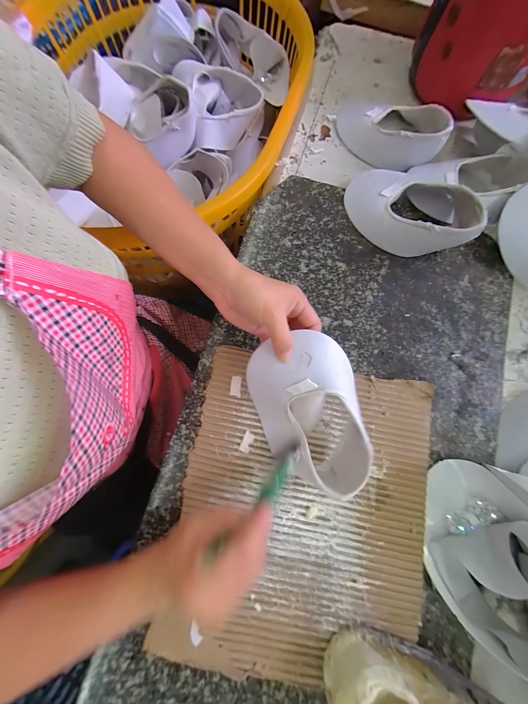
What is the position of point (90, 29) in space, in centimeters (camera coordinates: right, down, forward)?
(-34.4, -64.1, 48.2)

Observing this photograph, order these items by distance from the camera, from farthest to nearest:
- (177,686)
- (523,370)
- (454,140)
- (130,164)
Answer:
(454,140) > (523,370) > (177,686) > (130,164)

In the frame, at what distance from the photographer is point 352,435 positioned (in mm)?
263

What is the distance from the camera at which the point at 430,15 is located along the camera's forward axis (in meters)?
0.405

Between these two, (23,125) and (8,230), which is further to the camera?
(23,125)

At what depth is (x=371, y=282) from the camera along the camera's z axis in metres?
0.340

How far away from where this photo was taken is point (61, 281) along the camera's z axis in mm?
171

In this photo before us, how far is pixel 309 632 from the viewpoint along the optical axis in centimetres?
25.3

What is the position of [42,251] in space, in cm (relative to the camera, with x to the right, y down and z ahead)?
(-14.9, -6.8, 16.4)

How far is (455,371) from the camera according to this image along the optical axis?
0.319 m

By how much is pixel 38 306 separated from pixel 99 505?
1.428 ft

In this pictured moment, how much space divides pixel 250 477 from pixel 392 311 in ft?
0.925

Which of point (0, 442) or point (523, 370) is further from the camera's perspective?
point (523, 370)

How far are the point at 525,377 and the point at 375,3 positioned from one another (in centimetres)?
72.3

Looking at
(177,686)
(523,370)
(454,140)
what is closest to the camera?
(177,686)

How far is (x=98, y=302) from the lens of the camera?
0.656 ft

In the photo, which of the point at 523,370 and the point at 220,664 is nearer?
the point at 220,664

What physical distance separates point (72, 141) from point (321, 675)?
1.772 feet

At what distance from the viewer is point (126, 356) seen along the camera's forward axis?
0.236 m

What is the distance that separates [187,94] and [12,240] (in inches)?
15.41

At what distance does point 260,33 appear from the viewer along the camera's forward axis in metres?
0.480

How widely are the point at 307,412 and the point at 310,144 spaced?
1.445ft

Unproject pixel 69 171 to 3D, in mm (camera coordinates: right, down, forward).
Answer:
(-167, -155, 209)
